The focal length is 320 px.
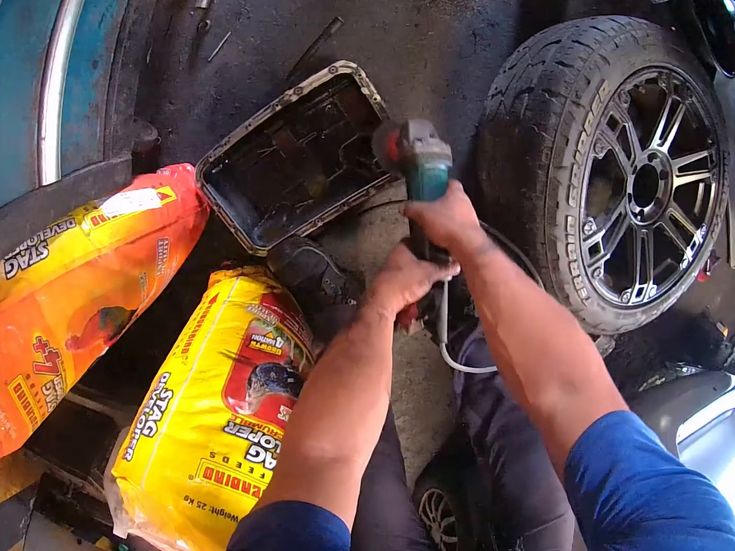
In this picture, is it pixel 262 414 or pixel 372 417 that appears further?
pixel 262 414

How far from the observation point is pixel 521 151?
0.45 metres

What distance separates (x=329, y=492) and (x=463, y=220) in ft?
1.14

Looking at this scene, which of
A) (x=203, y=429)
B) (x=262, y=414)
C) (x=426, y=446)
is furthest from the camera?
(x=426, y=446)

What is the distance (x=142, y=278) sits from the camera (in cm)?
45.8

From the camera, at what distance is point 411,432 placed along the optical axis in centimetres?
118.6

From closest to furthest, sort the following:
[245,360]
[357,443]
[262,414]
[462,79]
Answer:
[357,443] → [262,414] → [245,360] → [462,79]

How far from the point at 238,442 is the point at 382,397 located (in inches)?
9.12

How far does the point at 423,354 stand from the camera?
0.96 m

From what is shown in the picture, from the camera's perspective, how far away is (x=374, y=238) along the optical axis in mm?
742

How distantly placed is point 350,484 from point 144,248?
472 millimetres

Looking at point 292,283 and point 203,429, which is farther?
point 292,283

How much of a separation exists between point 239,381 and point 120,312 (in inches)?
9.51

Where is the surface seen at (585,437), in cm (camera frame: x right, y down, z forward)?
(17.7, 12.8, 19.3)

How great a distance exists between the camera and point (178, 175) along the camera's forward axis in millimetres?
591

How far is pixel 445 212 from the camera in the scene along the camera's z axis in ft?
1.35

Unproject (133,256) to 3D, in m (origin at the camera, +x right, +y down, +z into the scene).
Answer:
(-0.376, -0.038, 0.419)

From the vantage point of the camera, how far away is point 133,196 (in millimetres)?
448

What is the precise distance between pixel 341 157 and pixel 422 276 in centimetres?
34.7

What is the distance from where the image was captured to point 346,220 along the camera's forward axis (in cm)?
72.2

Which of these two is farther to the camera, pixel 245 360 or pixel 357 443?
pixel 245 360

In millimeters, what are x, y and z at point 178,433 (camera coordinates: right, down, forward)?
(-267, 215, 355)

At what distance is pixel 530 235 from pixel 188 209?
632 mm
